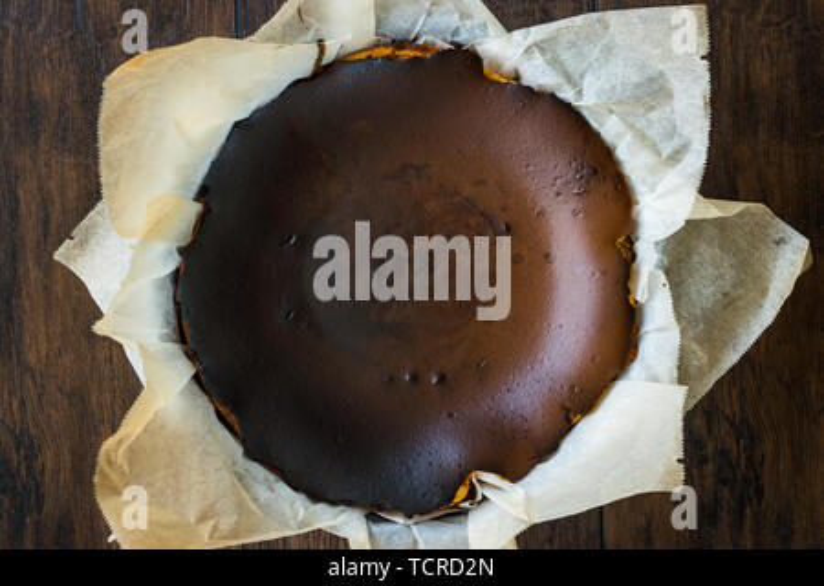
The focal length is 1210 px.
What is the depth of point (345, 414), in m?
0.599
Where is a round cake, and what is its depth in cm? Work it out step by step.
Location: (403, 352)
Endpoints: (260, 462), (550, 96)
Size in pixels = √((550 − 260)² + (462 − 96)²) = 467 px
Actual size ≈ 23.0 cm
Distance = focal length × actual size / size in pixels = 1210 × 23.0 / 467 = 59.6 cm
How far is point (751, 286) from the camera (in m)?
0.611
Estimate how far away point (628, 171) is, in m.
0.593
